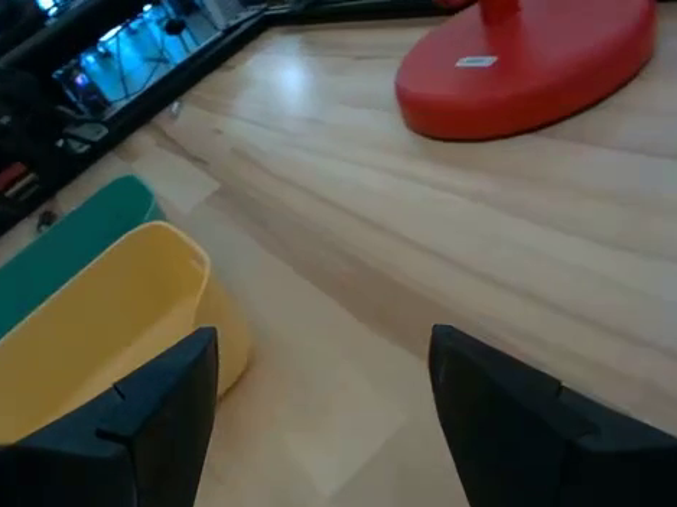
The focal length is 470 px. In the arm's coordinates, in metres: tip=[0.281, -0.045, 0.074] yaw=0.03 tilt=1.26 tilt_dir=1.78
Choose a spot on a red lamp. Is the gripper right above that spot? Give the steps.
Red lamp: at (524, 58)
Where the gripper would land: (432, 488)
Error right in the image ≈ 0.114 m
Error up in the image ≈ 0.205 m
Image right, in the arm's axes = (cos(yaw), sin(yaw)) = (cos(0.03), sin(0.03)) = (1.000, 0.030)
Image up, in the arm's axes = (-sin(yaw), cos(yaw)) = (-0.030, 1.000)
Move = error right × image right + error up × image up = 0.114 × (1.000, 0.030) + 0.205 × (-0.030, 1.000) = (0.108, 0.208) m
Goal = tip + move = (0.281, -0.045) + (0.108, 0.208) = (0.389, 0.163) m
Length of the move = √(0.108² + 0.208²) = 0.234 m
Lined up (within 0.02 m)? 0.234 ≥ 0.02, so no
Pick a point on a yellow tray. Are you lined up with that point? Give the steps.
Yellow tray: at (146, 293)
Where the gripper would land: (432, 488)
Error right in the image ≈ -0.133 m
Error up in the image ≈ 0.131 m
Image right, in the arm's axes = (cos(yaw), sin(yaw)) = (cos(0.03), sin(0.03)) = (1.000, 0.030)
Image up, in the arm's axes = (-sin(yaw), cos(yaw)) = (-0.030, 1.000)
Move = error right × image right + error up × image up = -0.133 × (1.000, 0.030) + 0.131 × (-0.030, 1.000) = (-0.137, 0.127) m
Goal = tip + move = (0.281, -0.045) + (-0.137, 0.127) = (0.144, 0.082) m
Length of the move = √((-0.137)² + 0.127²) = 0.187 m
Lined up (within 0.02 m)? 0.187 ≥ 0.02, so no
